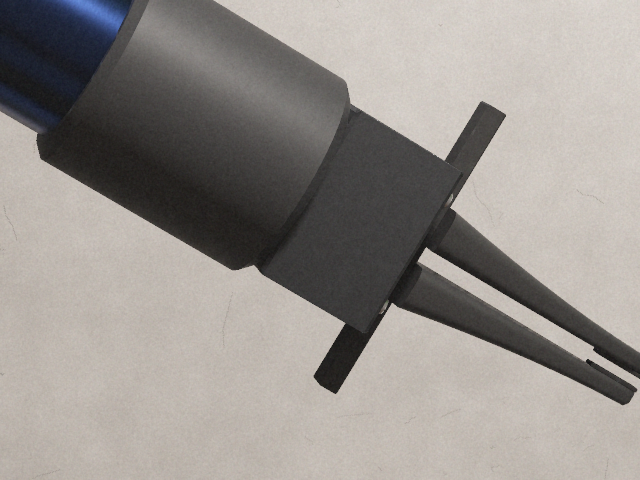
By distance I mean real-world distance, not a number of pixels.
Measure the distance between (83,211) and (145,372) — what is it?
6.4cm

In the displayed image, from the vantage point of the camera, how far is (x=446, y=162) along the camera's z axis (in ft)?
2.42

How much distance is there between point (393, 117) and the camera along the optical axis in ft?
3.32

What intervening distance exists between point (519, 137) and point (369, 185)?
283 millimetres

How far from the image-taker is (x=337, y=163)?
0.73m

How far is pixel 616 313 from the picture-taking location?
1.01m

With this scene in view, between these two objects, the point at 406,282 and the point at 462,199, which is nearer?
the point at 406,282

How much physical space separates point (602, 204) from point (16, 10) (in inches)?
14.08

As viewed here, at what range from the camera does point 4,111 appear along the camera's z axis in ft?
2.40

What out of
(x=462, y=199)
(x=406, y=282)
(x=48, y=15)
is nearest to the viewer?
(x=48, y=15)

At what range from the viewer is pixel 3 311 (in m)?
1.01

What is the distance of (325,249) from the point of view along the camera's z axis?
0.74 m

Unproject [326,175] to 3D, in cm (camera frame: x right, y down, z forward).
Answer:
(0.2, -1.7, 73.4)

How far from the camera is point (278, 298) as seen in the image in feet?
3.31

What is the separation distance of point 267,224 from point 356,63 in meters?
0.29

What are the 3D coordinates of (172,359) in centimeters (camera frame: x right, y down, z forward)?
(-5.5, 4.4, 100.8)

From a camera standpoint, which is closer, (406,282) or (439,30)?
(406,282)

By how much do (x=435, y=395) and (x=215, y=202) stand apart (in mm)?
301

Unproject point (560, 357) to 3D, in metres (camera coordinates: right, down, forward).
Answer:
(0.068, 0.033, 0.769)

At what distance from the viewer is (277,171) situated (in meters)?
0.72

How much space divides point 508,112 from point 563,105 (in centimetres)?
2.1

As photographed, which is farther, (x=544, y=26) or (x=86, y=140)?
(x=544, y=26)

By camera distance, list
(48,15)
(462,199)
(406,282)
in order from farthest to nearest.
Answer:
(462,199) → (406,282) → (48,15)
